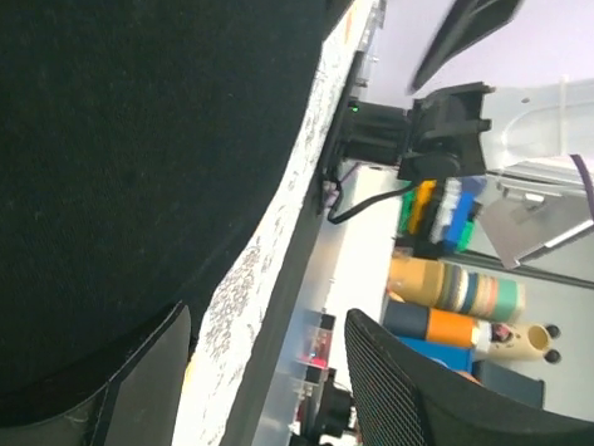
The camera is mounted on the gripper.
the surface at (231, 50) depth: 169 mm
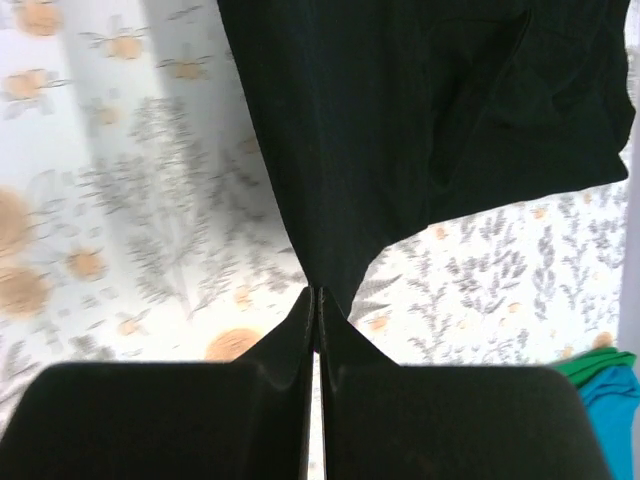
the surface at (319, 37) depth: 262 mm
